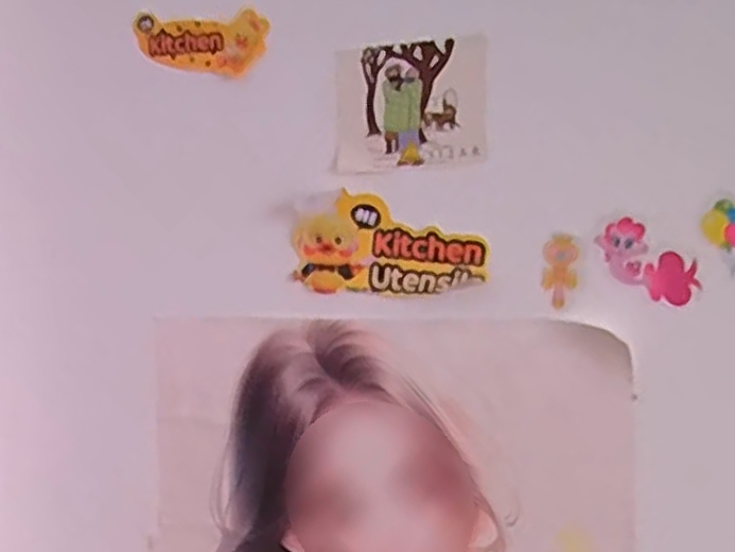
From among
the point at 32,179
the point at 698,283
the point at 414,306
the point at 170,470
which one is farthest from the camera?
the point at 32,179

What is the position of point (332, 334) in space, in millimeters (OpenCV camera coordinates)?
(-11, 18, 231)

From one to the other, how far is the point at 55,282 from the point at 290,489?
0.425 ft

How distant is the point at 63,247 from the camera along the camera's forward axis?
298 mm

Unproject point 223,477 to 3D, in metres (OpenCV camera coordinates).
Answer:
(-0.046, 0.064, 0.243)

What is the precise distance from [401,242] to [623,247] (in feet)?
0.202

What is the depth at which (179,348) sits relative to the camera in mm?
244

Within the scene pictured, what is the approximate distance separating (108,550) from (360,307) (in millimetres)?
154

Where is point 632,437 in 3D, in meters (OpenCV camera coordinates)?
(0.071, 0.043, 0.204)

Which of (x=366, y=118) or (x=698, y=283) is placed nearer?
(x=698, y=283)

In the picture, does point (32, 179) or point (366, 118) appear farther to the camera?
point (32, 179)

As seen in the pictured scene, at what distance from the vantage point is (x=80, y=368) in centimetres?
30.1

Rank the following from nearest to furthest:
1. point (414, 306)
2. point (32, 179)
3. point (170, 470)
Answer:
point (414, 306)
point (170, 470)
point (32, 179)

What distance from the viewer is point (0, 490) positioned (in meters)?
0.270

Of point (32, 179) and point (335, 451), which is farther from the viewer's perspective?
point (32, 179)

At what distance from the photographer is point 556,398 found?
210mm

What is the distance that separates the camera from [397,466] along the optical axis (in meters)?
0.226

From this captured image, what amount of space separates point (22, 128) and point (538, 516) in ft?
0.734

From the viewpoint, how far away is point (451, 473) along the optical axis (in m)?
0.221

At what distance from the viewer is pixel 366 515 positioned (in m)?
0.229

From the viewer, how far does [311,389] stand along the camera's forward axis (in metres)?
0.233

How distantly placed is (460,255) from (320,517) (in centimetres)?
9.1

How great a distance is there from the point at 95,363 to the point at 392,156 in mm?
159
